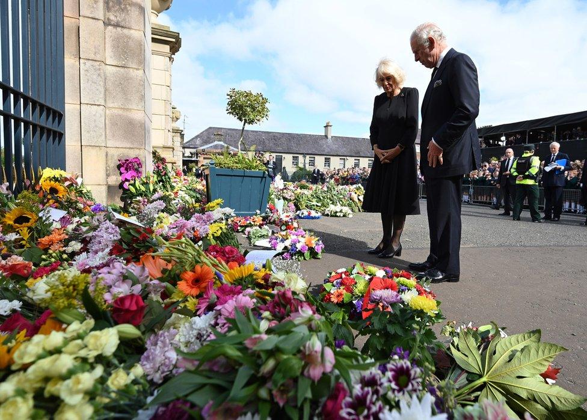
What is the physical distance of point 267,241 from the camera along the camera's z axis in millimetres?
4773

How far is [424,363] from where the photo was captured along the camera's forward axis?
108 cm

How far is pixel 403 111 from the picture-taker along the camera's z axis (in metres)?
4.24

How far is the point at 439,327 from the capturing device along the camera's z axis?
90.4 inches

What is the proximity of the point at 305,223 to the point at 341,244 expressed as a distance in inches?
116

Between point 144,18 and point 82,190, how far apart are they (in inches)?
109

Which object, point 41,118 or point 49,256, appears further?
point 41,118

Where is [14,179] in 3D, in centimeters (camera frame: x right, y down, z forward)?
(-253, -27, 346)

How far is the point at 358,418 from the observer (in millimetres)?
694

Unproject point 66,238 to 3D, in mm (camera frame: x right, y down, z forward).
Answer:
(-1305, 162, 2189)

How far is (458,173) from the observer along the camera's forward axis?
3271mm

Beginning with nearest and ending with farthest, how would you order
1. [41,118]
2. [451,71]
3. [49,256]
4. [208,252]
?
[208,252]
[49,256]
[451,71]
[41,118]

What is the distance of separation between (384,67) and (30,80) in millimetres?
3488

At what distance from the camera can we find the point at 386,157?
428cm

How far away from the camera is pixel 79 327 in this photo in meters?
0.74

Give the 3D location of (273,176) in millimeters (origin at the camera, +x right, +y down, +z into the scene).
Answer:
(-362, -606, 6848)

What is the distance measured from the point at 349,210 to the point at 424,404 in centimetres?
1009

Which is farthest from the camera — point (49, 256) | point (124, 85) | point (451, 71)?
point (124, 85)

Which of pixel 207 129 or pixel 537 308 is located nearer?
pixel 537 308

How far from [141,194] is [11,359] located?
4.34 m

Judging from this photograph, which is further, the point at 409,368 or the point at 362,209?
the point at 362,209

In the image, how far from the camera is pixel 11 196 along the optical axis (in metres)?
2.72

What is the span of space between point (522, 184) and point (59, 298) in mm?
11743
